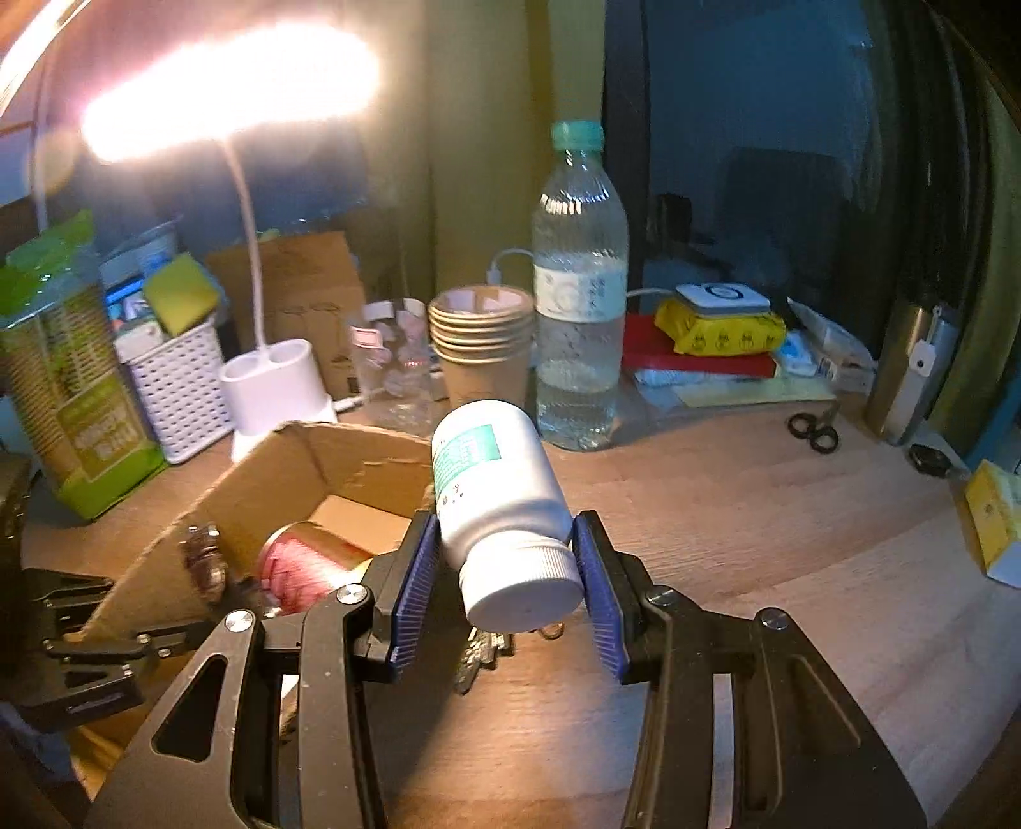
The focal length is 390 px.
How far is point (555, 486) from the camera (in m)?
0.121
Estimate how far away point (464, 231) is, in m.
0.381
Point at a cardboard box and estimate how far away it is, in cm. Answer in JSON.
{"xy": [310, 275], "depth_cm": 28.9}
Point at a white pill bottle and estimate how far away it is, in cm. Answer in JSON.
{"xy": [501, 507], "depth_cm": 10.7}
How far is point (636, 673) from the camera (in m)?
0.061
